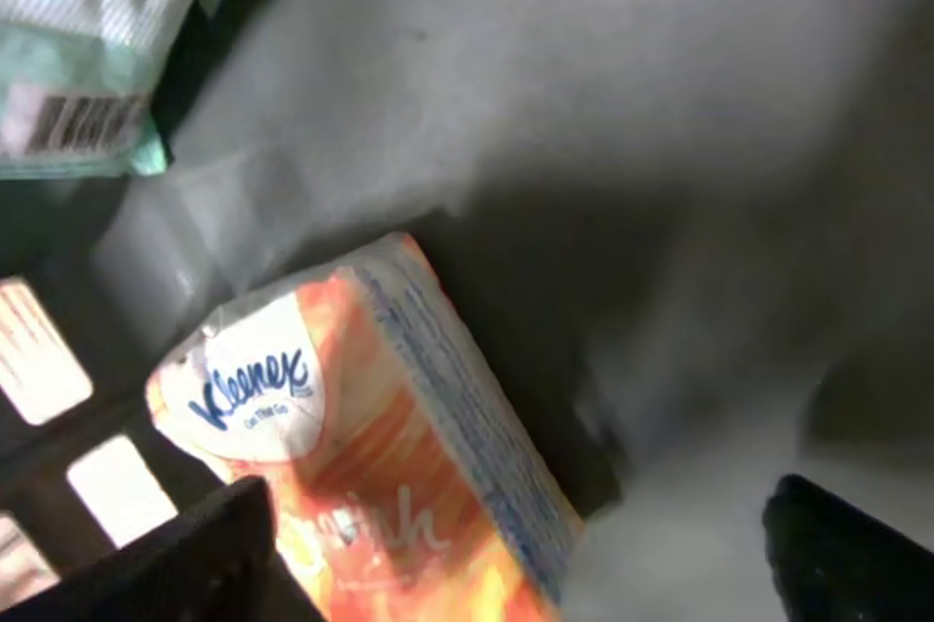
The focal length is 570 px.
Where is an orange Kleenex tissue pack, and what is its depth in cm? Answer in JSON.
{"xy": [357, 465], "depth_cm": 9.3}
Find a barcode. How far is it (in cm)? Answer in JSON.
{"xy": [91, 124], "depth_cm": 8.7}
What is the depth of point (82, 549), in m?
0.106
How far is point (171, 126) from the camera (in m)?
0.110
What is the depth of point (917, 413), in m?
0.100
